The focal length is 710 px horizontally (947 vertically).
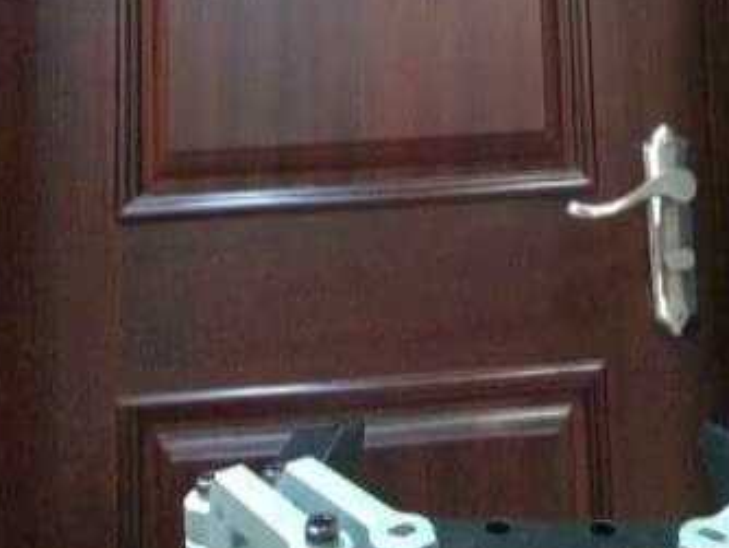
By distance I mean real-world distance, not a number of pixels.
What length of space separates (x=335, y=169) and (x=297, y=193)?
0.124ft

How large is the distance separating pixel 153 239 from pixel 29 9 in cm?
20.0

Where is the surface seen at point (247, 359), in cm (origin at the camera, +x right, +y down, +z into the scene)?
(-10.1, 5.6, 68.3)

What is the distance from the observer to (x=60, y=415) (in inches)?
27.78

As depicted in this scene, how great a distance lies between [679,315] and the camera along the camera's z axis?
609 mm

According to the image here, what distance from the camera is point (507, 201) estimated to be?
0.646 m

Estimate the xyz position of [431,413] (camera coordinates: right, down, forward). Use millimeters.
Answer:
(62, 94, 655)

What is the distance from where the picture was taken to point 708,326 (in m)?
0.608

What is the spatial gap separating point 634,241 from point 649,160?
0.057 m

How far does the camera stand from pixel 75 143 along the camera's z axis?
2.329 ft

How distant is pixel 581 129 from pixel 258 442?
36.2 centimetres

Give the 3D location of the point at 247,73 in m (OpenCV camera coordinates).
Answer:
(-0.105, -0.141, 0.686)

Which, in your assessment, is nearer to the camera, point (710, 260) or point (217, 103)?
point (710, 260)

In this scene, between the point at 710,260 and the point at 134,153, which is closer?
the point at 710,260

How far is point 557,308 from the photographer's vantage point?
636 mm

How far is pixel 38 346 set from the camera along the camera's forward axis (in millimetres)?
711

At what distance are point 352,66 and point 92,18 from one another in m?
0.243

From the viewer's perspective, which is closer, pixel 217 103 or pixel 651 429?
pixel 651 429

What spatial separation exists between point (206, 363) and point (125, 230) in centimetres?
11.8

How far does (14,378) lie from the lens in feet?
2.338

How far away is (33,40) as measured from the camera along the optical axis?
2.353 feet
